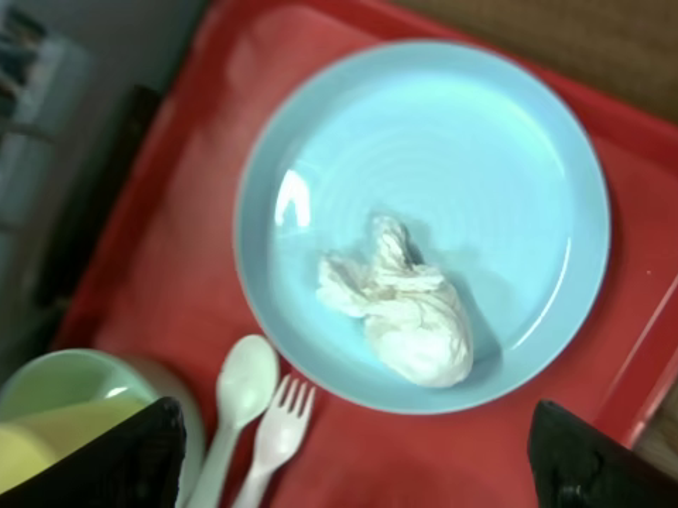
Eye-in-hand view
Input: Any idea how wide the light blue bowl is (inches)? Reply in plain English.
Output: Somewhere near 7.2 inches.
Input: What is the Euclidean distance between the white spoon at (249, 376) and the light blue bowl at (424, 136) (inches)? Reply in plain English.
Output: They're about 6.4 inches apart.
